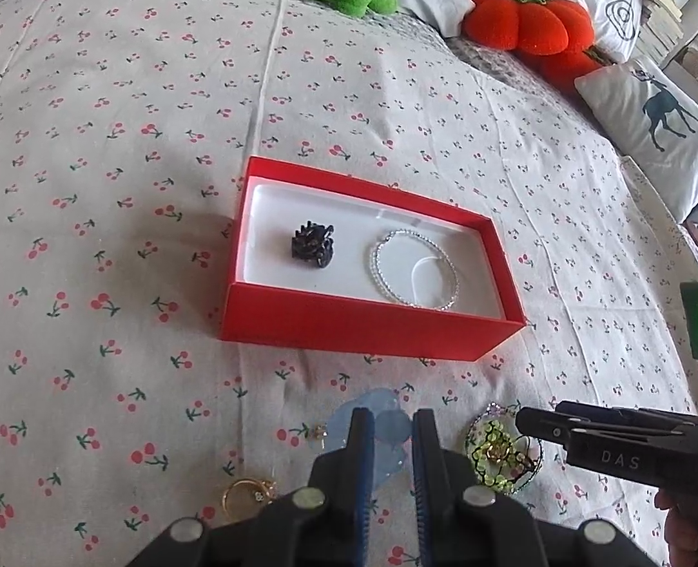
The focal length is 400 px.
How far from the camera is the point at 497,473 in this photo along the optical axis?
22.4 cm

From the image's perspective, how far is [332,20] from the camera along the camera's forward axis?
416mm

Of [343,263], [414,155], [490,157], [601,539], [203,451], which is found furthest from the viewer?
[490,157]

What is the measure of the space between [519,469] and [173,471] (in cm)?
21.6

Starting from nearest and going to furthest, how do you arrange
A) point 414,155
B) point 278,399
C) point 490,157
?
point 278,399 < point 414,155 < point 490,157

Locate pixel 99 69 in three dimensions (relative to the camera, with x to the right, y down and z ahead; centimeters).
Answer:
(-24.2, -20.8, 28.2)

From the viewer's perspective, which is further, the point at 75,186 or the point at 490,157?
the point at 490,157

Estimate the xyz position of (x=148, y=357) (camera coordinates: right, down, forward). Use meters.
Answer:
(-0.106, 0.036, 0.186)

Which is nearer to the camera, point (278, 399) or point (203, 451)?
point (203, 451)

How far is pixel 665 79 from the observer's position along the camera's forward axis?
67.3cm

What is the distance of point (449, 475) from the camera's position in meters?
0.080

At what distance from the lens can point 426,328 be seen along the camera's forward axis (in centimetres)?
22.2

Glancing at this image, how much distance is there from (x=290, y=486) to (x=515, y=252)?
29.3 centimetres

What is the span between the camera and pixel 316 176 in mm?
241

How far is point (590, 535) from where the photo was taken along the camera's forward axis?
0.052 m

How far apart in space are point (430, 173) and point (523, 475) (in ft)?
0.894

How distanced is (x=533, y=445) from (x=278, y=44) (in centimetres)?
44.7

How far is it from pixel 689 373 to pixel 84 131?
714 millimetres

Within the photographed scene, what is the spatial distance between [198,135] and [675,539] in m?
0.418

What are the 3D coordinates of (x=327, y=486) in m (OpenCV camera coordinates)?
(-0.005, 0.044, 0.078)

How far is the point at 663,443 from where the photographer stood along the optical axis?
0.124 m

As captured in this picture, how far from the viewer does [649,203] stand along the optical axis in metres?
0.541

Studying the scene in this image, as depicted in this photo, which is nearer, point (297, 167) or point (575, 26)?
point (297, 167)
